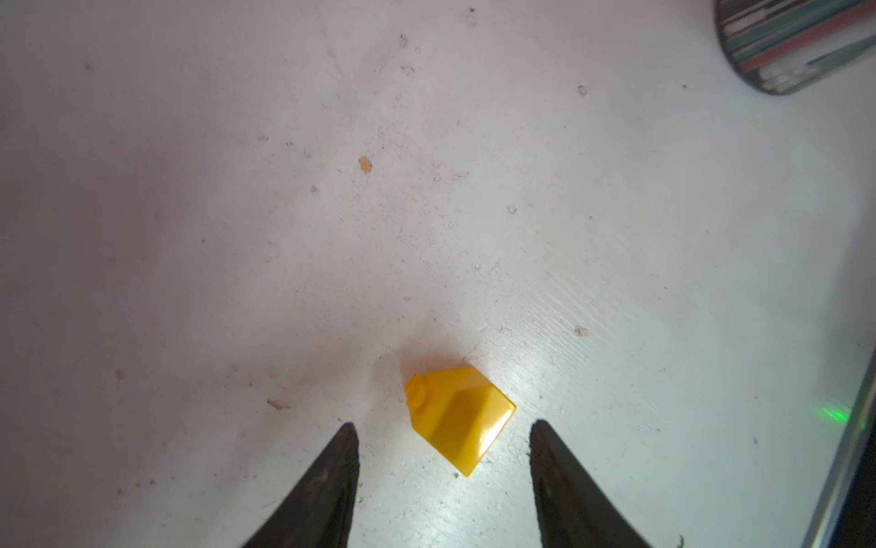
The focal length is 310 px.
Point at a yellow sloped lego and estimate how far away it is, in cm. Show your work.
Location: (461, 417)
Edges: (427, 441), (485, 377)
Apparent size = √((485 − 427)² + (441 − 377)²) = 86 px
True size ≈ 3.1 cm
Depth = focal length × true size / apparent size = 310 × 3.1 / 86 = 11.2 cm
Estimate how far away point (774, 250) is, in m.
0.19
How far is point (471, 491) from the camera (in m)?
0.14
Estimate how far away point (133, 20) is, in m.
0.13
